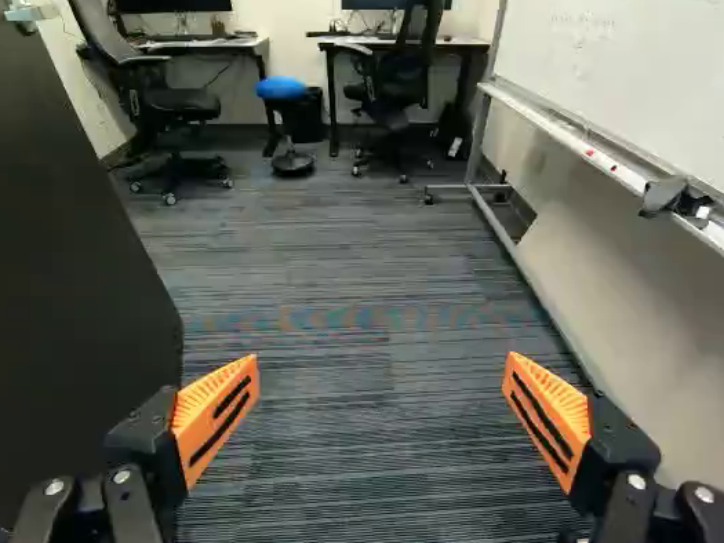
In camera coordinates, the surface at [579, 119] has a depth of 1.04 m.
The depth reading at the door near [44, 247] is 0.60 m.
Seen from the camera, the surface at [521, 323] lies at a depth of 1.33 m.
